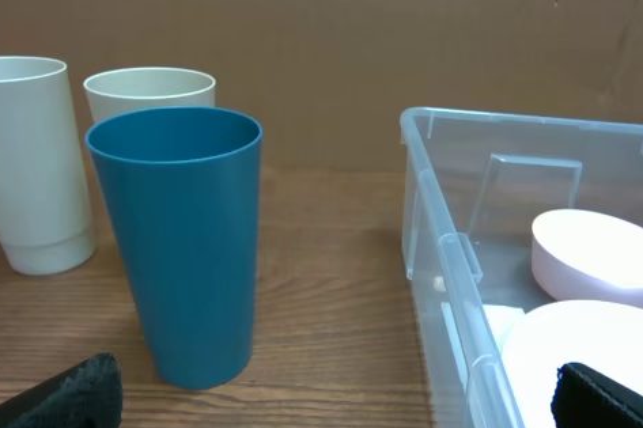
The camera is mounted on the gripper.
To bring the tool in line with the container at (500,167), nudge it right.
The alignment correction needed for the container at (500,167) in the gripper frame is 0.15 meters to the right and 0.07 meters down.
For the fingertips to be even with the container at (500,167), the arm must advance 0.34 meters.
